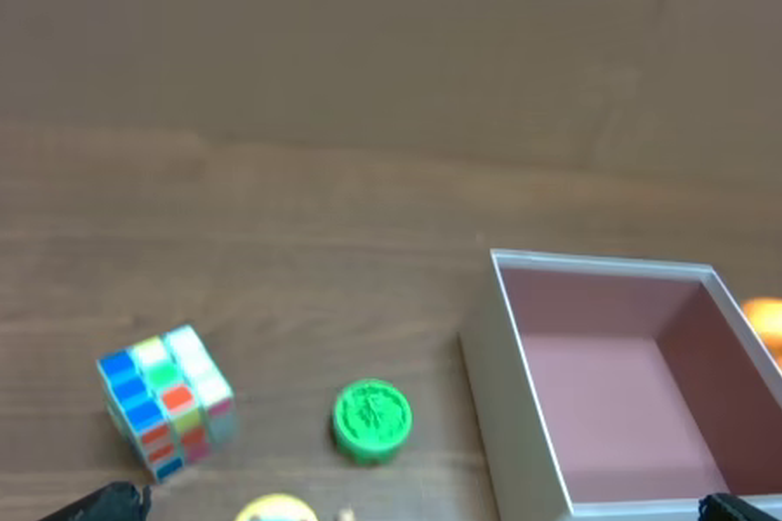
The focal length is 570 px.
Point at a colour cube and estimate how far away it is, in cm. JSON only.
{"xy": [171, 398], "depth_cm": 31.3}
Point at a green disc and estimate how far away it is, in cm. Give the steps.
Pixel: (372, 421)
Edges: (372, 379), (372, 461)
Apparent span = 461 - 379 = 82 px
Real span ≈ 5.5 cm
Distance = focal length × real span / apparent span = 570 × 5.5 / 82 = 38.2 cm
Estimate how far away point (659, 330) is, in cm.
50.4
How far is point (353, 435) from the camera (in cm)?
36.4
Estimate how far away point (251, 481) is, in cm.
35.0
